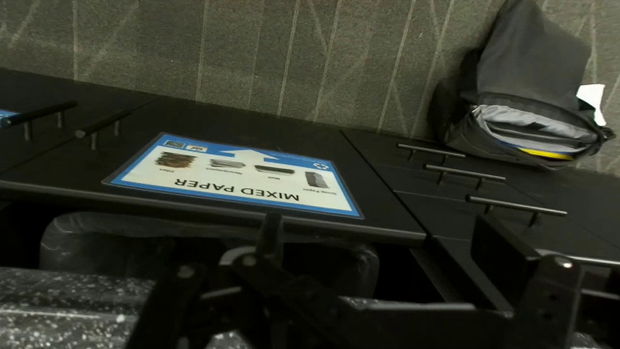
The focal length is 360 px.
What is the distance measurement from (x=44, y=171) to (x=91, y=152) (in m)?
0.076

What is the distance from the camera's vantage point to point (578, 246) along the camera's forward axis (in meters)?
0.463

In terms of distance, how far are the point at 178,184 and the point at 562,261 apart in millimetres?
374

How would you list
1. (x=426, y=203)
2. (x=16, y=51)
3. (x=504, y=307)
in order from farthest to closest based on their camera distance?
(x=16, y=51)
(x=426, y=203)
(x=504, y=307)

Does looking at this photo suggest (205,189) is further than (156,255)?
No

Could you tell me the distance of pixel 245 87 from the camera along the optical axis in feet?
3.262

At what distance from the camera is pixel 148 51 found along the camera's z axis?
36.74 inches

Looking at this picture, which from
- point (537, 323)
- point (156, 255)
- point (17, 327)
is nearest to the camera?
point (537, 323)

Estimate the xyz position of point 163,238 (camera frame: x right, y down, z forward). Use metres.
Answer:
(-0.180, 0.075, 0.432)

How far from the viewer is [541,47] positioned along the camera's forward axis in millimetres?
1008

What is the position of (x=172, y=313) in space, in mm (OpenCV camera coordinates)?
(-35, 35, 90)

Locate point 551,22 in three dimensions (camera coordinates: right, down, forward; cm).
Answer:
(69.8, -45.0, 103.3)

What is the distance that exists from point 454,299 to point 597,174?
1055mm

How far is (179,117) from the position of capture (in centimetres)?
72.1

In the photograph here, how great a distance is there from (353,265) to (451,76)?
81.9cm

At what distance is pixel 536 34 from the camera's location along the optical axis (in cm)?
100.4

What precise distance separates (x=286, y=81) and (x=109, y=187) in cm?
70.8

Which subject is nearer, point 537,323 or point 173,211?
point 537,323

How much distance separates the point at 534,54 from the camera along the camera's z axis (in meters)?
1.003

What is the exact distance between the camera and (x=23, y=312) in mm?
190

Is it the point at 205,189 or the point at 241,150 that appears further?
the point at 241,150

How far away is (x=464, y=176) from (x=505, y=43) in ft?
1.885

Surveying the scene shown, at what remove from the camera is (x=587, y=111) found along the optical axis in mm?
1009
